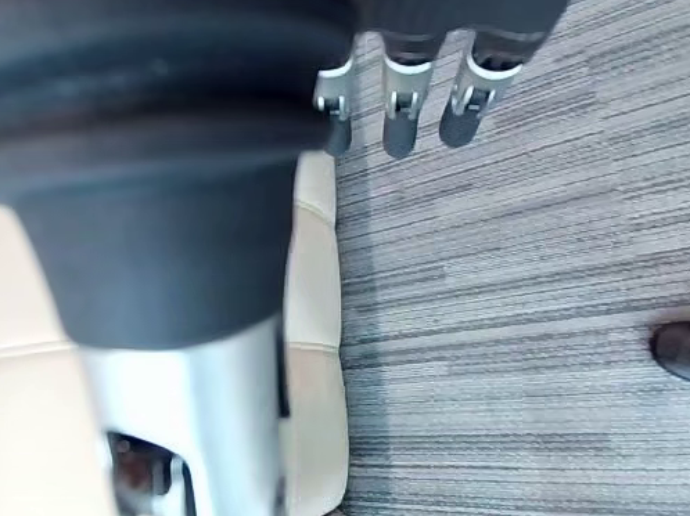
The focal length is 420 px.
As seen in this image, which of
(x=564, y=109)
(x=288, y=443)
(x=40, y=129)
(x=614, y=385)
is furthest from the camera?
(x=564, y=109)

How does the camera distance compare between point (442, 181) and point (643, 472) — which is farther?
point (442, 181)

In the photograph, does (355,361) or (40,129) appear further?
(355,361)

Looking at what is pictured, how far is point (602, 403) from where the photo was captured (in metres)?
0.507

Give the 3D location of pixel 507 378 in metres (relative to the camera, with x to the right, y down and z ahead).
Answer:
(0.213, 0.158, 0.554)

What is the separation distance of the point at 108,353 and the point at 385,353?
23.52 inches

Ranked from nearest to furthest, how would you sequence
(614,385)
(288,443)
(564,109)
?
(288,443) < (614,385) < (564,109)

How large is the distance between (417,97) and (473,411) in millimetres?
511

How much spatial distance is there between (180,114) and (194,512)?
61 millimetres

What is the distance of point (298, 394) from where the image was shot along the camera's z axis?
1.562ft

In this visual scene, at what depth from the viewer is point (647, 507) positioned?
1.554ft

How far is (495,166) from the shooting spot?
61.0 cm

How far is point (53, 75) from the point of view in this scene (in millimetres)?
40

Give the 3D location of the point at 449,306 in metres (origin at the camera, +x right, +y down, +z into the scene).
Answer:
(0.150, 0.069, 0.602)

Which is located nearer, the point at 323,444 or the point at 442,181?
the point at 323,444

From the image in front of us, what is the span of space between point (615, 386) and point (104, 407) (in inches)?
22.89

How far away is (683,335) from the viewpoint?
0.463 m

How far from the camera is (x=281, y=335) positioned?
0.072m

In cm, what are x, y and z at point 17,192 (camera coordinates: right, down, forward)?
(-3.7, -0.7, 4.6)

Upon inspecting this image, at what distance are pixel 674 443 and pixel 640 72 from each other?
0.457 meters

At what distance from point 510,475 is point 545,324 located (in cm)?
19.5

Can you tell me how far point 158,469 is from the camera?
6.3 centimetres

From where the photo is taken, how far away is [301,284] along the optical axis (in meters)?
0.518
